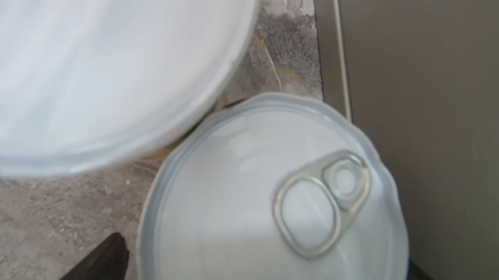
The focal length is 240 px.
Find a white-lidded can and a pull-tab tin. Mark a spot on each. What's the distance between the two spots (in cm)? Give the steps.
White-lidded can: at (273, 226), depth ~ 6.5 cm
Pull-tab tin: at (325, 190), depth ~ 6.9 cm
Gap across the image ~ 1.7 cm
Depth gap = 6.9 - 6.5 = 0.4 cm
Total distance = sqrt(gap across the image**2 + depth gap**2) = sqrt(1.7**2 + 0.4**2) = 1.7 cm
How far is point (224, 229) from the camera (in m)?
0.063
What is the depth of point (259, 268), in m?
0.063
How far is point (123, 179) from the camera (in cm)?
11.6
